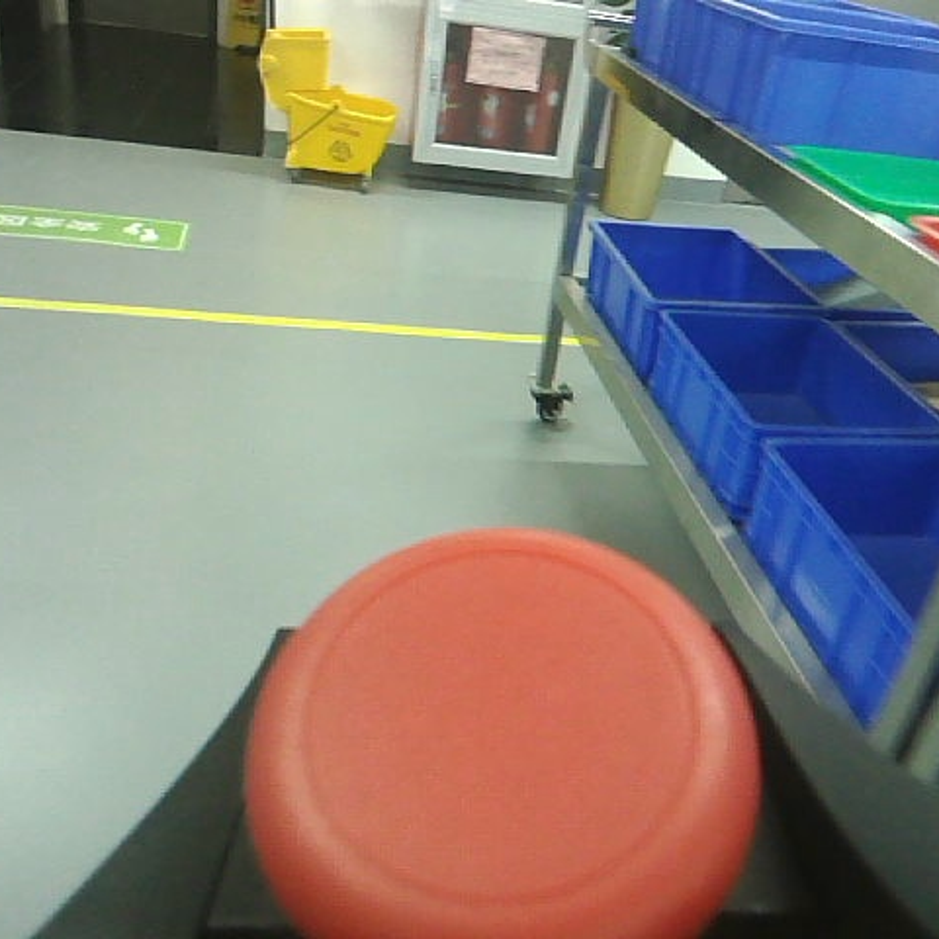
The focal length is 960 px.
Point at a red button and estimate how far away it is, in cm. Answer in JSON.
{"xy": [501, 744], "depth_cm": 8.1}
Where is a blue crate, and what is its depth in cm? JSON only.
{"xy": [824, 536], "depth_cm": 114.7}
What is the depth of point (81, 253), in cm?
289.1
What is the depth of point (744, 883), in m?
0.084
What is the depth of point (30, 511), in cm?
176.9
